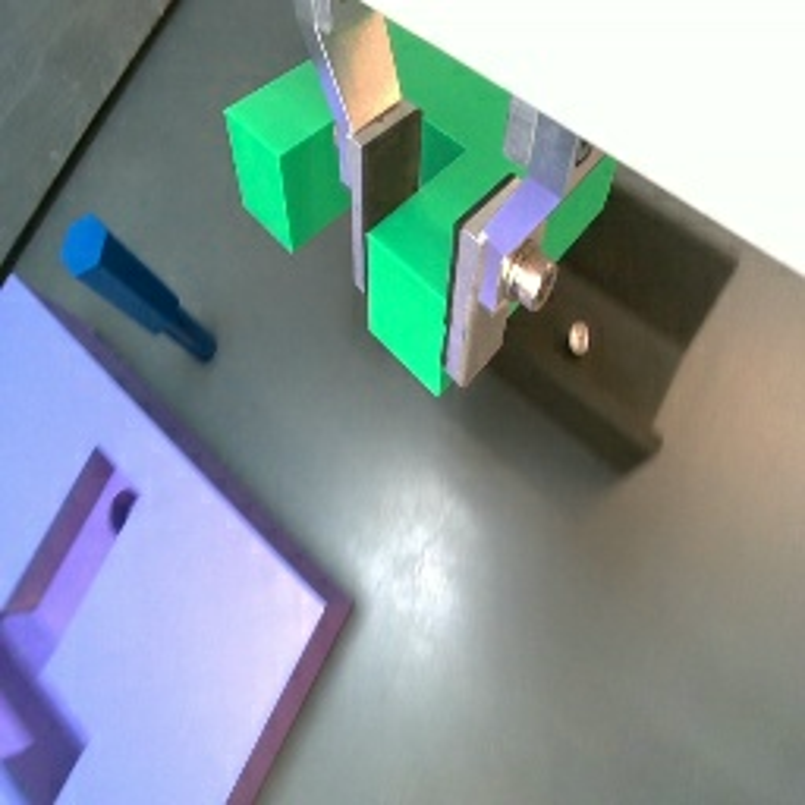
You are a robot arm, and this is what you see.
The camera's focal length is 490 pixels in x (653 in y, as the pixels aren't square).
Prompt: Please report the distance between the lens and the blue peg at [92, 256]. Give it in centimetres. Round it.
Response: about 21cm

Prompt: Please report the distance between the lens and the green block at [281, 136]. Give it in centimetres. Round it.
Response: about 17cm

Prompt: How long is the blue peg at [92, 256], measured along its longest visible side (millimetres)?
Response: about 94mm

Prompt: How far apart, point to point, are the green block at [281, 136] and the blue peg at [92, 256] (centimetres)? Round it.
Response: about 10cm

